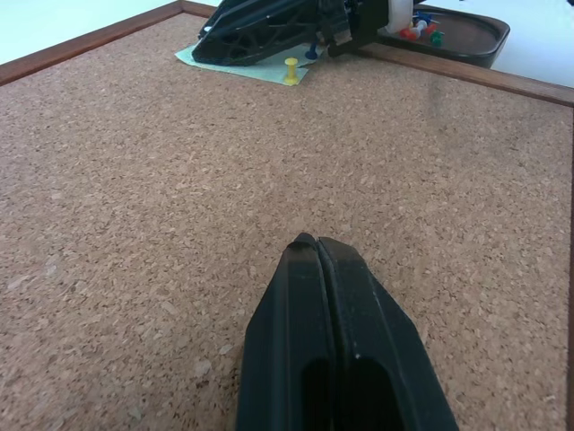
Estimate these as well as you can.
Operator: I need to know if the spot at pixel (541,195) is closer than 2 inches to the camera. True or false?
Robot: False.
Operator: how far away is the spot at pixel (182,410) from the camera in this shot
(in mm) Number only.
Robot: 79
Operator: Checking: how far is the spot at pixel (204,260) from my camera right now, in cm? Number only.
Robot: 10.7
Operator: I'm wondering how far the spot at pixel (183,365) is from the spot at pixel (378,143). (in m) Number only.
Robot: 0.114
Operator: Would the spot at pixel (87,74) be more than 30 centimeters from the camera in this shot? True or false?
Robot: False.
